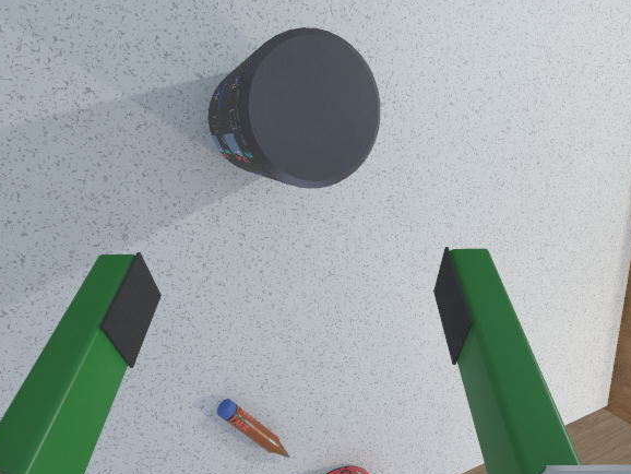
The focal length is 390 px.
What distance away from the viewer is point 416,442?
0.419 metres

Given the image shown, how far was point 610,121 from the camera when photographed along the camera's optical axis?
0.425 metres

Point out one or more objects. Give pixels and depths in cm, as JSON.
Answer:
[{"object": "can", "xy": [298, 109], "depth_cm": 17.9}, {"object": "marker", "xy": [250, 427], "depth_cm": 32.0}]

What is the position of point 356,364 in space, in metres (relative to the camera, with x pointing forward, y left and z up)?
(0.364, -0.039, -0.119)

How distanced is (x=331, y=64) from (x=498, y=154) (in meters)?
0.259

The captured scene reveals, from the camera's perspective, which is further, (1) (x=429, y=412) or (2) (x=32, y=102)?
(1) (x=429, y=412)

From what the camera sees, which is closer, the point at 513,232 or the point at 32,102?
the point at 32,102

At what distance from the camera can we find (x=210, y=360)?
308 millimetres

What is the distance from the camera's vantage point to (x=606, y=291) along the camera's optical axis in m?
0.493

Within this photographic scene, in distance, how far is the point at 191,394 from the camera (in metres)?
0.309

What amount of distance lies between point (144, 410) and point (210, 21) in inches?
11.13

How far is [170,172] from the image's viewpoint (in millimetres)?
267

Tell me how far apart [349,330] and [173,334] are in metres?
0.151

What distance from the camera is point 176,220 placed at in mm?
275

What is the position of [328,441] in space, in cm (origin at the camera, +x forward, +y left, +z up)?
(37.2, -1.2, -19.6)

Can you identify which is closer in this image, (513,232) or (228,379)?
(228,379)

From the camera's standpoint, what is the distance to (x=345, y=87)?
0.185m

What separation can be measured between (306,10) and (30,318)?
0.280 m
